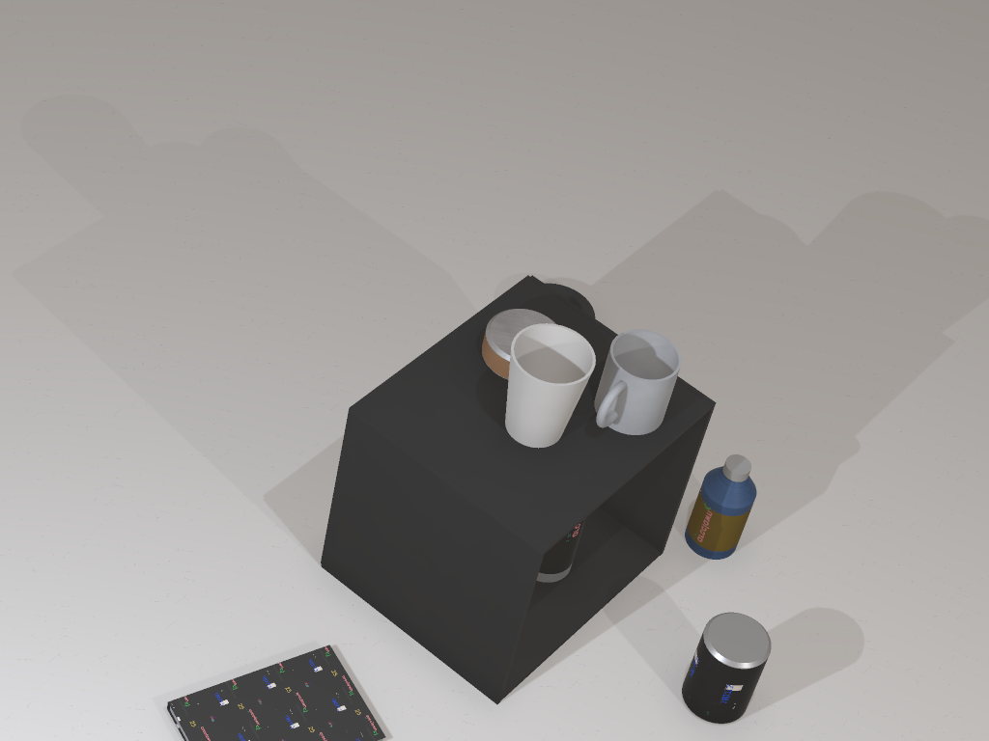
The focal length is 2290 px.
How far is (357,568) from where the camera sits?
8.187ft

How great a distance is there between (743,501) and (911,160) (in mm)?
836

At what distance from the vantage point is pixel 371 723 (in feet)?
7.848

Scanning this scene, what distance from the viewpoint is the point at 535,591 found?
2.561 metres

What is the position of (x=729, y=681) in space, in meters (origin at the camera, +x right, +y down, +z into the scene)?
(0.249, 0.330, 2.425)

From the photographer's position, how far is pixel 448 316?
112.12 inches

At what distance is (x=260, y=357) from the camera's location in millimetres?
2746

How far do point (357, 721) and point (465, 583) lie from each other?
0.184 meters

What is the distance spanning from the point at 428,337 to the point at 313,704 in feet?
1.921

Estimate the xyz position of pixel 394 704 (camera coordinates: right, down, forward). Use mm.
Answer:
(-106, 355, 2430)

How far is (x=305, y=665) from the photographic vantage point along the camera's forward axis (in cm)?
242.9

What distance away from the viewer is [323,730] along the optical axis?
2375 millimetres

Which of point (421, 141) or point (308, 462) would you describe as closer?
point (308, 462)

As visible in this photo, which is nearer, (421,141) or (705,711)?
(705,711)

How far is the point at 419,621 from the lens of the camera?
8.101ft

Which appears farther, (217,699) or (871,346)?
(871,346)

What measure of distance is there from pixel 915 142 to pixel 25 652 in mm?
1518

